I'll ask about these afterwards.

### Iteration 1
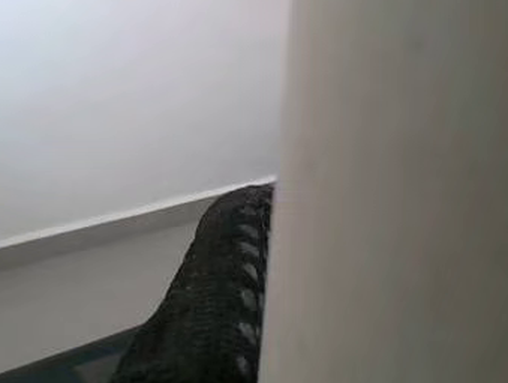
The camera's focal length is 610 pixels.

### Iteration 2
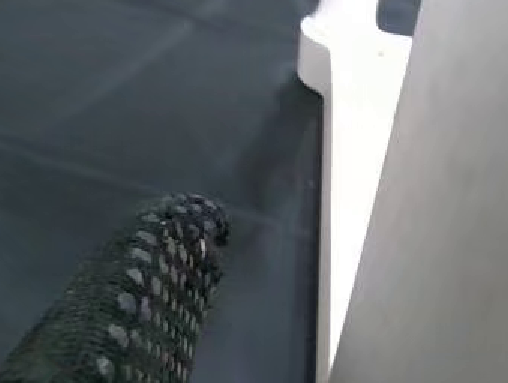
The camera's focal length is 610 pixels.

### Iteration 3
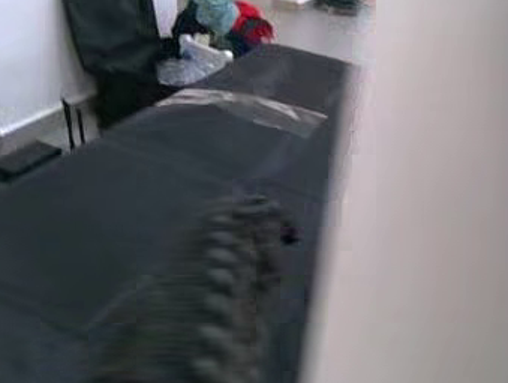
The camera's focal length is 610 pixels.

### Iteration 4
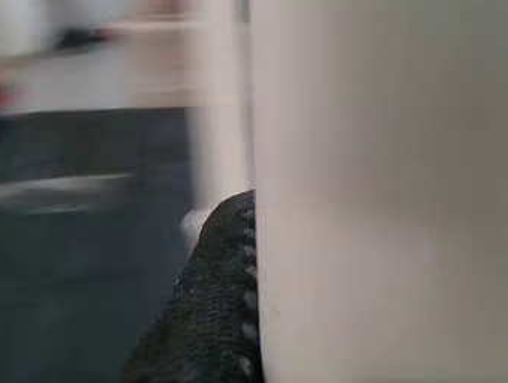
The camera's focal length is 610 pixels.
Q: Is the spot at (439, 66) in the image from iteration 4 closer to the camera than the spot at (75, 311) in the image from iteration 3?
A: yes
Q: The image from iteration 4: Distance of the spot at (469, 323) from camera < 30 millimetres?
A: no
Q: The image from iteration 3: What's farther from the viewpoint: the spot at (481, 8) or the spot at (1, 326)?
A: the spot at (1, 326)
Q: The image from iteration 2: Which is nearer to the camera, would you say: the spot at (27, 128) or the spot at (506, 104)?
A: the spot at (506, 104)
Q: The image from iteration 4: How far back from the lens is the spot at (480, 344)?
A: 51 millimetres
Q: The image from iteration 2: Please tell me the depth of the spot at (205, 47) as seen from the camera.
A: 427 millimetres
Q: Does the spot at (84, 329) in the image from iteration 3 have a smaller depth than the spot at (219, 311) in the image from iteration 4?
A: no
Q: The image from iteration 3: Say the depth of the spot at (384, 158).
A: 76 millimetres
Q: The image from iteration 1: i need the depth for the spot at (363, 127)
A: 61 millimetres
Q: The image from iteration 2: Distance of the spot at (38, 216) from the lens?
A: 276 millimetres
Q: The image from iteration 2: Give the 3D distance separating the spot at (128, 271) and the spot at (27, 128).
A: 279 millimetres
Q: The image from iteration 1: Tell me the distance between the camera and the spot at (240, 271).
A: 76 millimetres
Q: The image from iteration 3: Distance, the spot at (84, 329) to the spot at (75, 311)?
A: 15 millimetres
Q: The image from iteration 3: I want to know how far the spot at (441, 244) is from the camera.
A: 71 millimetres
